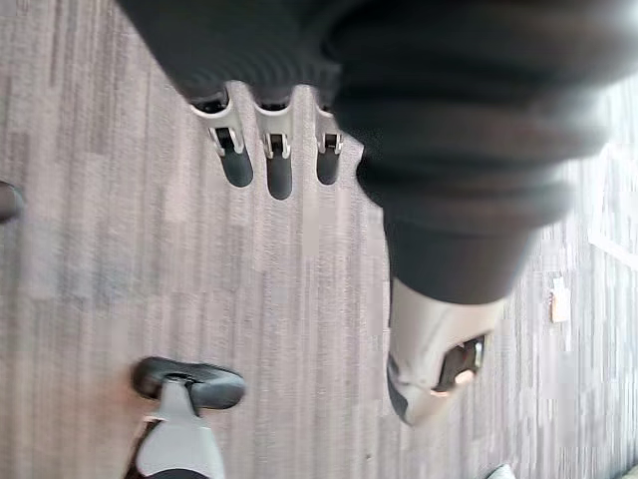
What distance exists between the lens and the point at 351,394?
0.72 metres

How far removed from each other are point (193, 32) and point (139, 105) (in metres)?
0.61

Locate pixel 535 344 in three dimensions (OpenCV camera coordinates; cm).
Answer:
(78.7, 36.8, 113.9)

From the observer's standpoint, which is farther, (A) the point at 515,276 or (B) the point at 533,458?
(B) the point at 533,458

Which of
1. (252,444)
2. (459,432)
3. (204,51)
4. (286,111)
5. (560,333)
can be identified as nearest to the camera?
(204,51)

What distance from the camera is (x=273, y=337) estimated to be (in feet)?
2.08

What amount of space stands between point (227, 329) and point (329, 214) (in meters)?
0.33

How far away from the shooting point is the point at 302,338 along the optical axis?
66.6cm

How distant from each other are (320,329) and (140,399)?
14.13 inches

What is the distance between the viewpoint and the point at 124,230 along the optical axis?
0.53 meters

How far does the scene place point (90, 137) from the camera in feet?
1.68

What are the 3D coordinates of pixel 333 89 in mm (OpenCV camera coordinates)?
(1, -33, 63)

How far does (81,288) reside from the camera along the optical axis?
50.2 cm

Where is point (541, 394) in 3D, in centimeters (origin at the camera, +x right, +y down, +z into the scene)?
(82.6, 56.8, 116.0)

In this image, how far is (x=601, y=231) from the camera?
143.3 cm

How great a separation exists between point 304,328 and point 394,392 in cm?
59.0

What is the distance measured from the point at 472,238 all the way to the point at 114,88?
0.67 m

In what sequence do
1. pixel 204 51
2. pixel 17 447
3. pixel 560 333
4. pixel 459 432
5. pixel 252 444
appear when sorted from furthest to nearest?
pixel 560 333 > pixel 459 432 > pixel 252 444 > pixel 17 447 > pixel 204 51

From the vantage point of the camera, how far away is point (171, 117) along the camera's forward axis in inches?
22.18

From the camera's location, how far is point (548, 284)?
1.19 m

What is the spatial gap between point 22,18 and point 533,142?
2.474ft

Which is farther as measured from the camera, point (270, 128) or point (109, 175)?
point (109, 175)
